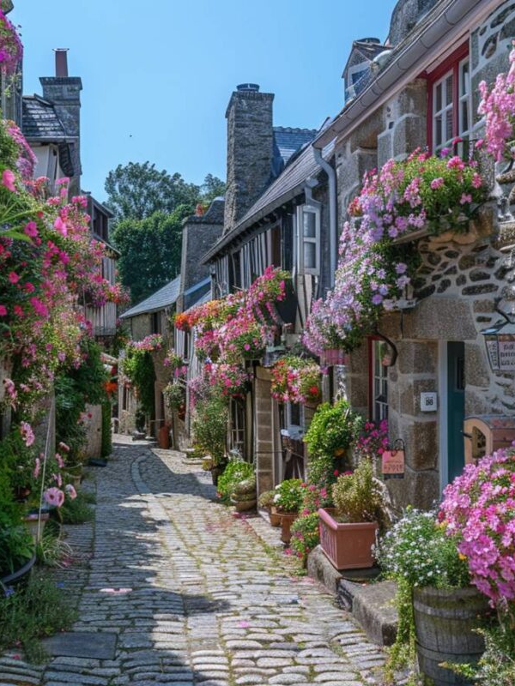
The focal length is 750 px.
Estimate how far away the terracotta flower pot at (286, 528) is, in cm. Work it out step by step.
Edge pixels: (288, 512), (288, 546)
Physical size ≈ 39.5 cm
Size in the image = 546 - 512 = 34 px
Distance from the camera = focal length · physical size / size in the image = 750 · 39.5 / 34 = 871.3 cm
